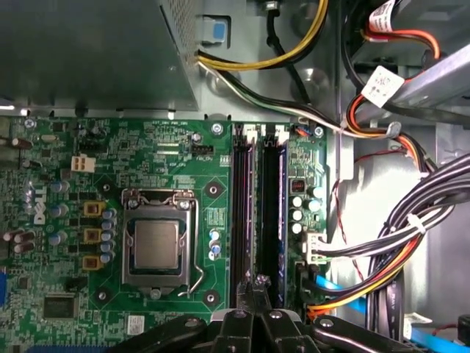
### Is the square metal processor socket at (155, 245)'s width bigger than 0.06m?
No.

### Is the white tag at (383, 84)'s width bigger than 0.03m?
No.

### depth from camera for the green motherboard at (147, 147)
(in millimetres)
206mm.

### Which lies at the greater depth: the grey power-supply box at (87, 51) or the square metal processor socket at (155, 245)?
The square metal processor socket.

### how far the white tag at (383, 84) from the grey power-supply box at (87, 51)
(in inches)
5.3in.

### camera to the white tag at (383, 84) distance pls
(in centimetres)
13.5cm.

